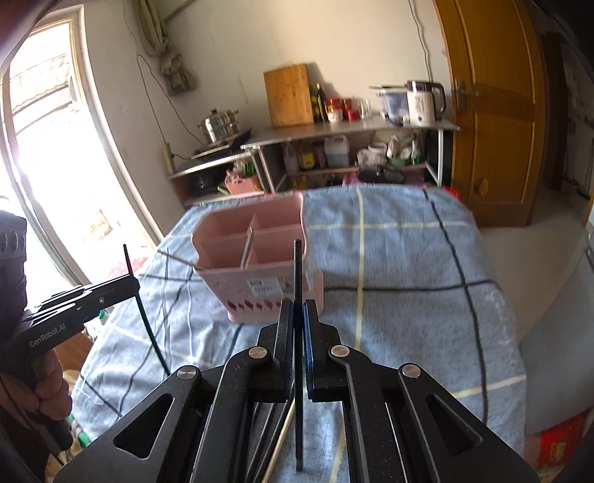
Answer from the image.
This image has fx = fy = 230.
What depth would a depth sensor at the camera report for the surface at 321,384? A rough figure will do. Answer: 66 millimetres.
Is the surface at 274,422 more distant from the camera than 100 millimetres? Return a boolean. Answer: True
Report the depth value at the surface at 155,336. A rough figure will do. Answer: 334 millimetres.
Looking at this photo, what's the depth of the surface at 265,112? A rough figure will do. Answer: 1461 millimetres.
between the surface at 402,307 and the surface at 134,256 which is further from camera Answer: The surface at 134,256.
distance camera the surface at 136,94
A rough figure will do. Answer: 992 millimetres.
